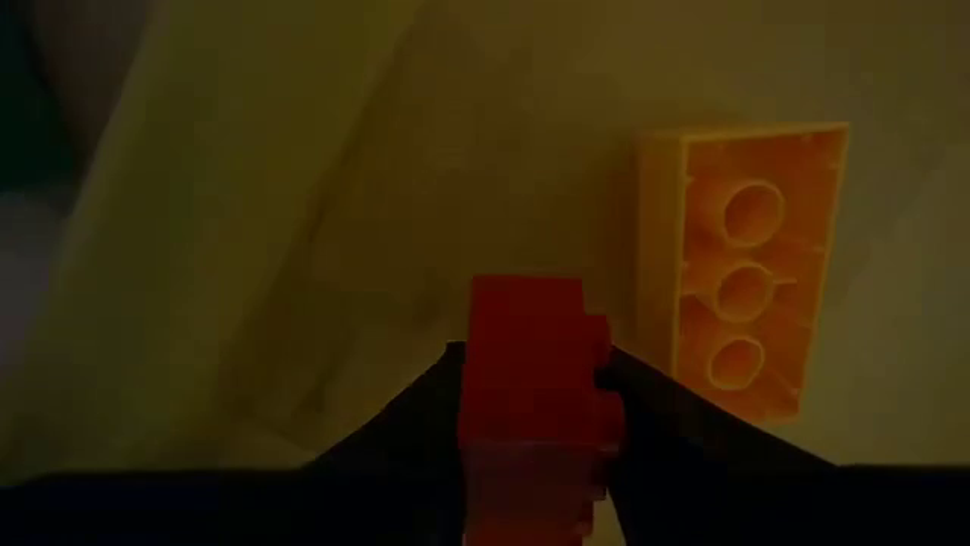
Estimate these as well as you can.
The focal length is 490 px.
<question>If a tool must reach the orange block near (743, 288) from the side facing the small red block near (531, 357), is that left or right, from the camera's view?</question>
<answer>left</answer>
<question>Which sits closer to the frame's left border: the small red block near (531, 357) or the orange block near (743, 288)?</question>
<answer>the small red block</answer>
